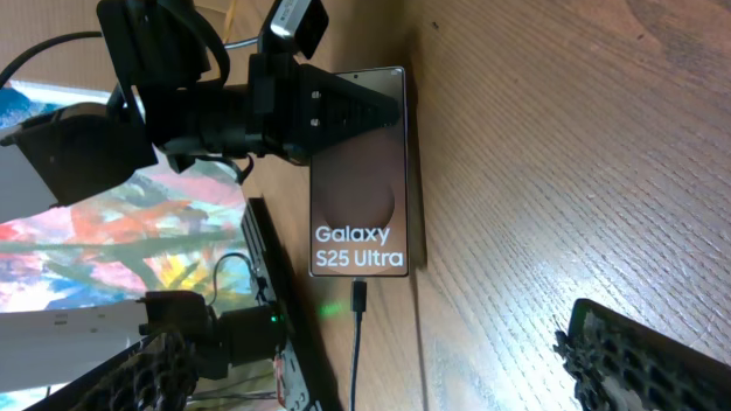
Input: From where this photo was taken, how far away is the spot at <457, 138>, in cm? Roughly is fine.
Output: 26 cm
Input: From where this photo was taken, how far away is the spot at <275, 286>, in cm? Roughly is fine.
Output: 46 cm
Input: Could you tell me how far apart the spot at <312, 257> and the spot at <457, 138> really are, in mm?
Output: 137 mm
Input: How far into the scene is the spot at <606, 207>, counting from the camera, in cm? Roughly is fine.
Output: 18 cm
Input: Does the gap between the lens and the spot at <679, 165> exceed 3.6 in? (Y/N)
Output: Y
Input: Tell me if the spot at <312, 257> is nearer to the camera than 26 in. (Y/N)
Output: Y
